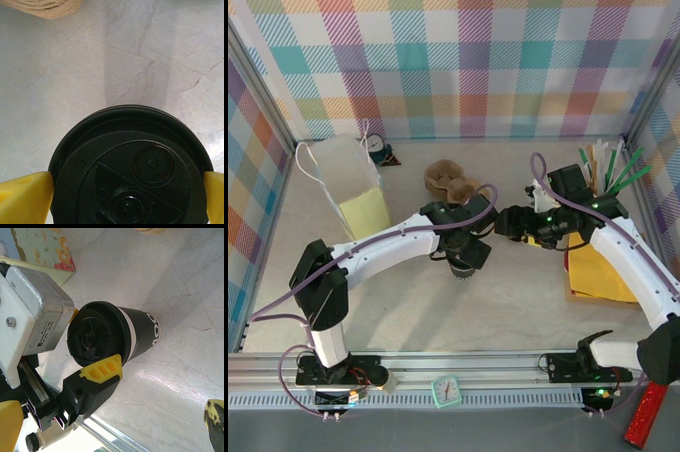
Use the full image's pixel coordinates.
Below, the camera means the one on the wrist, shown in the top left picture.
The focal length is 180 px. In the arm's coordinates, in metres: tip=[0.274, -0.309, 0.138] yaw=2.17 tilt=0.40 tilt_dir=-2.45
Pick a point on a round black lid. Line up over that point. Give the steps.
Round black lid: pixel (131, 168)
Where the gripper would land: (127, 181)
Gap right in the image ≈ 0.002 m
Gap up in the image ≈ 0.011 m
Image right, in the arm's axes = (cos(yaw), sin(yaw)) = (cos(2.17), sin(2.17)) = (-0.564, 0.826)
Image up, in the arm's axes = (-sin(yaw), cos(yaw)) = (-0.826, -0.564)
Move = gap right × image right + gap up × image up = 0.002 × (-0.564, 0.826) + 0.011 × (-0.826, -0.564) = (-0.010, -0.005) m
Goal = tip + move = (0.274, -0.309) + (-0.010, -0.005) = (0.264, -0.314) m
Distance to move = √((-0.010)² + (-0.005)²) = 0.011 m
Lined up before moving (within 0.02 m)? 0.011 < 0.02, so yes
